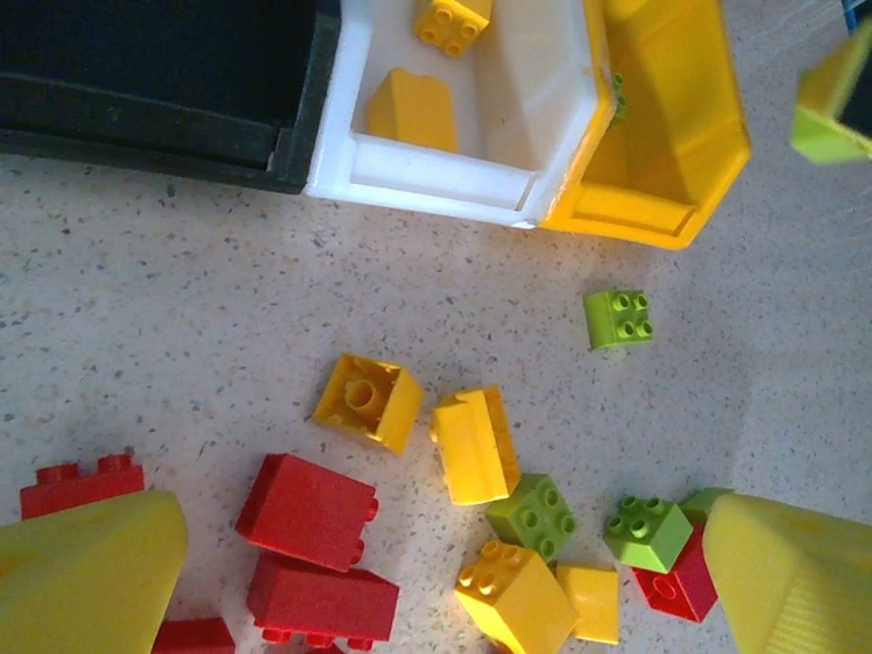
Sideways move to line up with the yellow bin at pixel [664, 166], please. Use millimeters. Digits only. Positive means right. 140
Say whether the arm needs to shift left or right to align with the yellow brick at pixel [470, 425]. right
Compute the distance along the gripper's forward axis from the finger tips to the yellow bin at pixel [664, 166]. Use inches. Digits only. 11.1
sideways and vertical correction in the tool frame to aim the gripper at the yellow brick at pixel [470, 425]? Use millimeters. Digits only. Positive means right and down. 12, 70
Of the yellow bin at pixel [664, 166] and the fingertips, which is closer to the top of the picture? the yellow bin at pixel [664, 166]
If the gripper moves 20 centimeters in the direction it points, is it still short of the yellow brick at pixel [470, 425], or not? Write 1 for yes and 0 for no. 0
